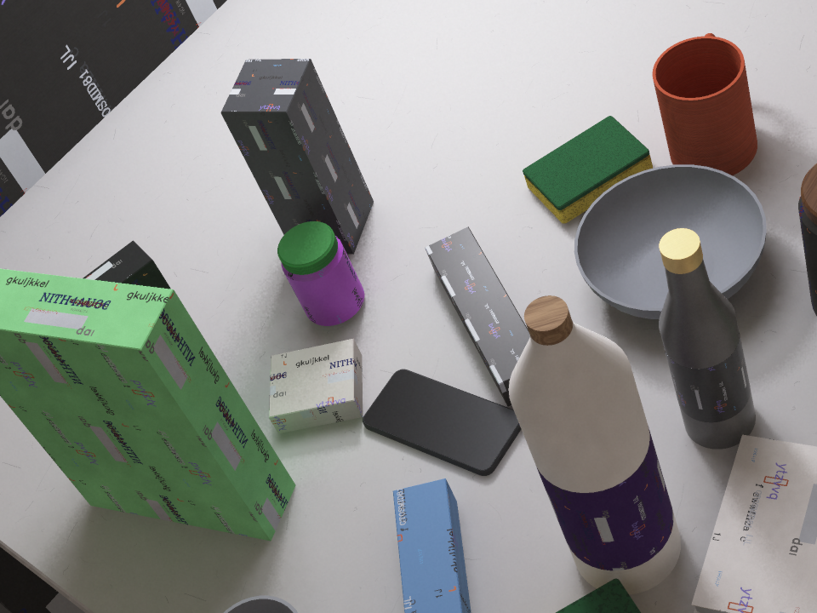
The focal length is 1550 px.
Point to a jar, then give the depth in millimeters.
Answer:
(320, 273), 1445 millimeters

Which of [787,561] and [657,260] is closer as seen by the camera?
[787,561]

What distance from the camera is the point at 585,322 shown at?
142.1 cm

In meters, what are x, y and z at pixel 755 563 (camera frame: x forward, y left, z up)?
(1.207, -0.270, -0.199)

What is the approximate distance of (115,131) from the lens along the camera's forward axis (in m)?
1.787

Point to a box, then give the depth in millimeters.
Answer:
[316,386], 1427 millimeters

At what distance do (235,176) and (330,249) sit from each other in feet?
0.923

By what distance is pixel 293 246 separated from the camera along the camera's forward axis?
145.3cm

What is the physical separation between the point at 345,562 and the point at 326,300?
0.265 metres

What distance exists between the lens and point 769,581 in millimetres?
1194

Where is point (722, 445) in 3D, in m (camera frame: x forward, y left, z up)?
(1.293, -0.261, -0.116)

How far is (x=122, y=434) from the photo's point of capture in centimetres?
129.3

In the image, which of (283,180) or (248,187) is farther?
(248,187)

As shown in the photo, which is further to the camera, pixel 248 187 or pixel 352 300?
pixel 248 187

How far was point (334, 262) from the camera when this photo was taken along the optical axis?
1450mm

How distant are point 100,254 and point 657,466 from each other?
0.741 metres

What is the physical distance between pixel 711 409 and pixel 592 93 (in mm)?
468

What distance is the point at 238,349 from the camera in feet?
4.990

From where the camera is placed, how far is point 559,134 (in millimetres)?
1581
